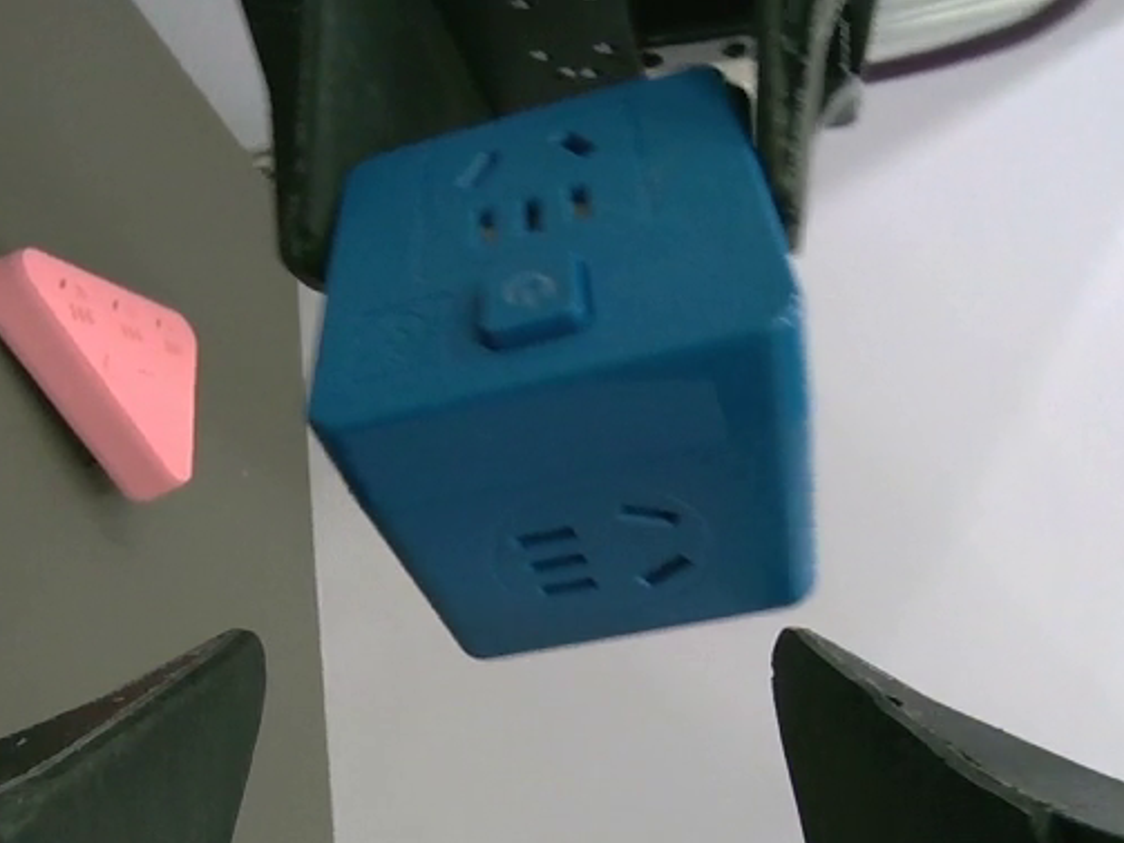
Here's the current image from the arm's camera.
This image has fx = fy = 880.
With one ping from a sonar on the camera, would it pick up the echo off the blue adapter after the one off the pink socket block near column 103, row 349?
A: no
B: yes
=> A
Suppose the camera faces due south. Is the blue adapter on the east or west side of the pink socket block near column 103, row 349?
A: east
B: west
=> B
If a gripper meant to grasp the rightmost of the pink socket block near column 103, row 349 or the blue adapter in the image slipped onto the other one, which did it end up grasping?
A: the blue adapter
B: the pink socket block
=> B
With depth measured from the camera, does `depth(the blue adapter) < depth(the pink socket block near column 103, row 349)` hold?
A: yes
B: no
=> A
